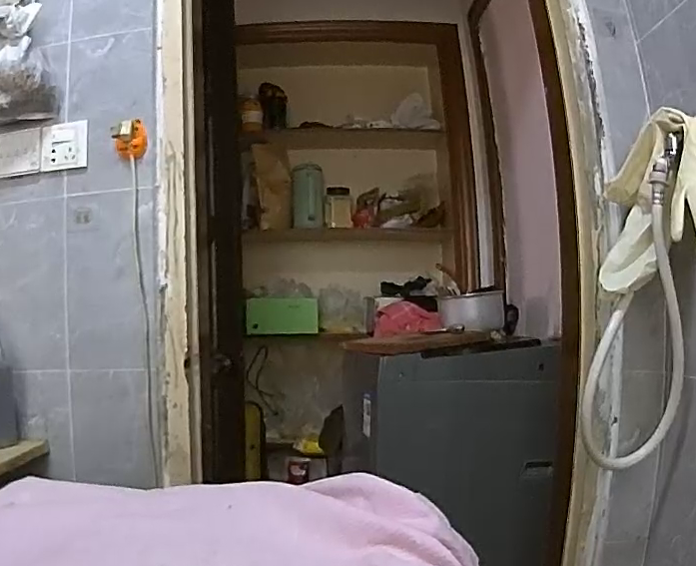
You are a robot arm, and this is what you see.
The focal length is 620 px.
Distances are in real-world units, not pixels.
Between the point at (605, 429) and the point at (448, 247), the distance is 1398 millimeters.
The camera depth at the point at (582, 492) is 988 millimeters.
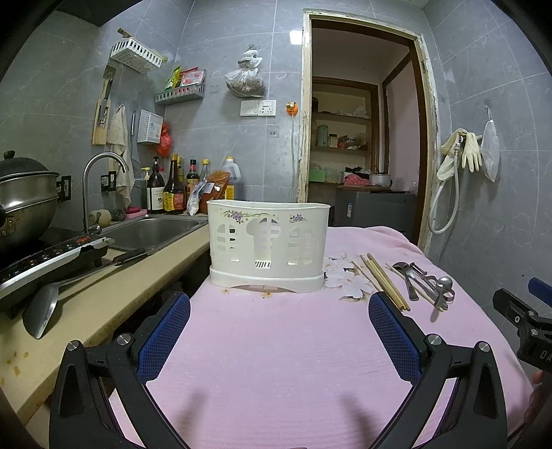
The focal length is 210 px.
Between the point at (445, 151) and the point at (442, 335), the distance is 1003 millimeters.
The camera depth at the point at (442, 335) is 186 millimeters.
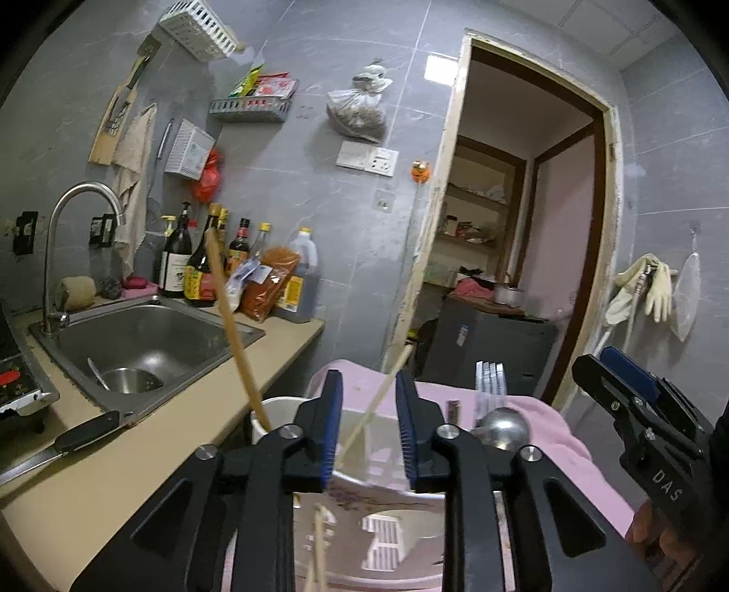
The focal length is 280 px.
Between the point at (234, 182) and the point at (469, 261), the distance is 1786 millimeters.
The camera depth at the point at (264, 354) is 492 millimeters.
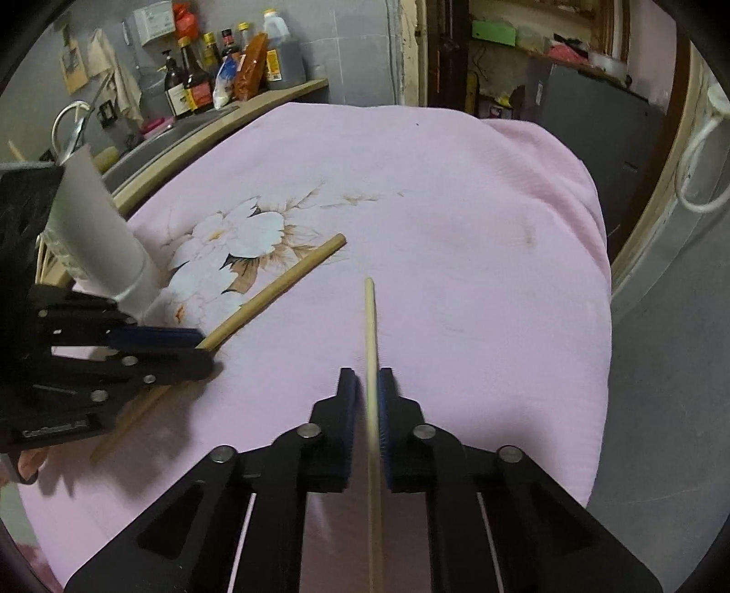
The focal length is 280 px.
Between the point at (516, 351) and the point at (570, 243), the distance is 102 millimeters.
The camera depth at the point at (478, 248) is 163 millimeters.
